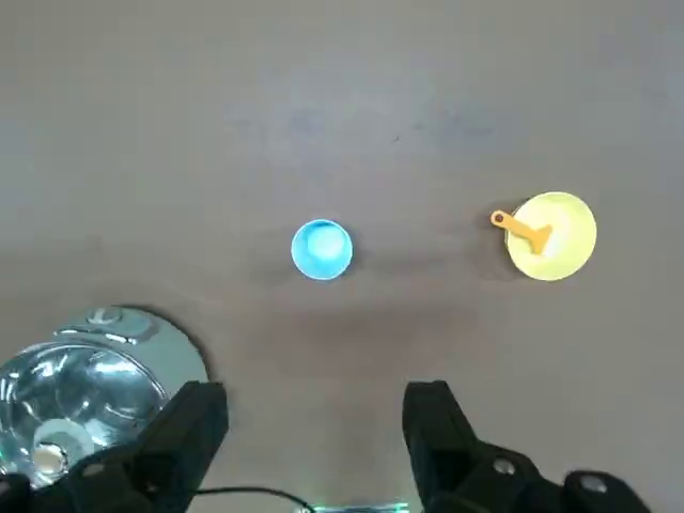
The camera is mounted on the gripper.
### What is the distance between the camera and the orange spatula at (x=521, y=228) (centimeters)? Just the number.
55.6

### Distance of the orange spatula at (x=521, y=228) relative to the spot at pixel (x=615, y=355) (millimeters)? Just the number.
267

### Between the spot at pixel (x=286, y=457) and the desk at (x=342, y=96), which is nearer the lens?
desk at (x=342, y=96)

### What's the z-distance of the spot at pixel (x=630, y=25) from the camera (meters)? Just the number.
0.540

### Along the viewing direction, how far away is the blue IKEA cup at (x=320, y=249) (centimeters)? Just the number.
59.1

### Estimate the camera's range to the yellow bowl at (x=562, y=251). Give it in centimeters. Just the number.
58.8

